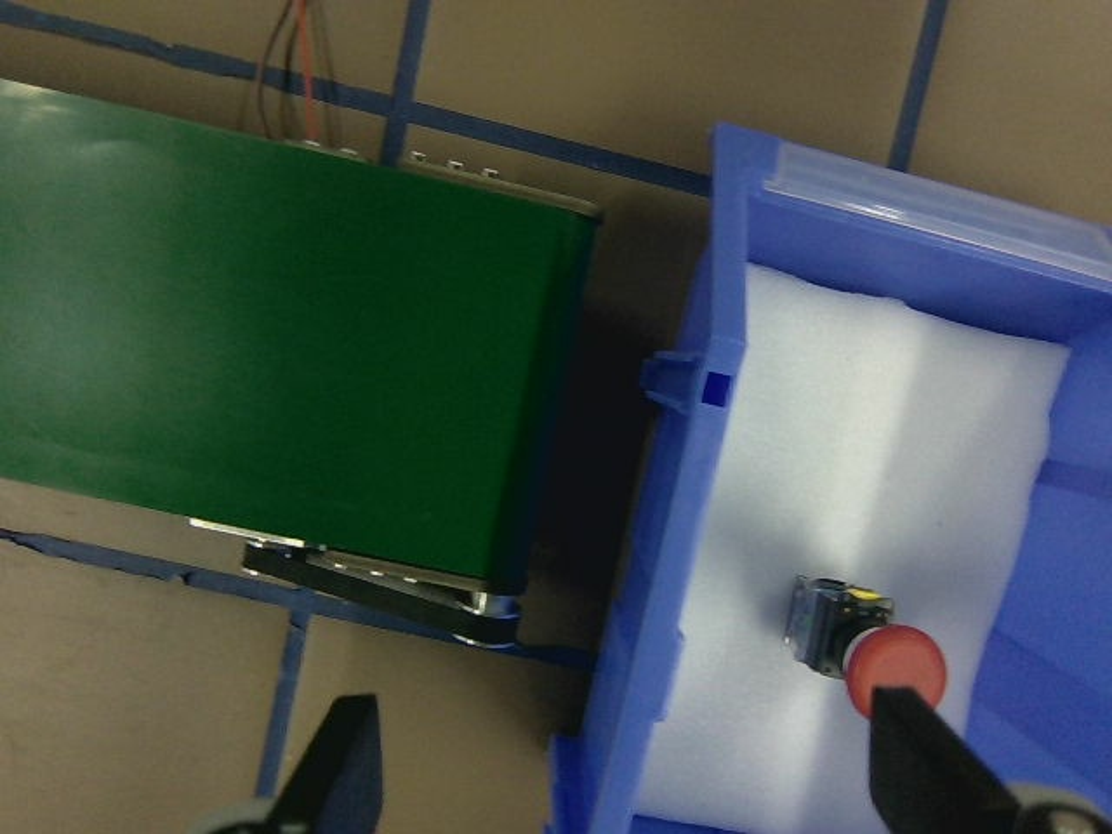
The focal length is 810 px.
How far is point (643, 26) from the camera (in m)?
0.378
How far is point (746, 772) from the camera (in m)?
0.378
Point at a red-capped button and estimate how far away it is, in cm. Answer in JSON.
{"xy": [893, 655], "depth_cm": 30.2}
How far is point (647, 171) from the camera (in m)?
0.384
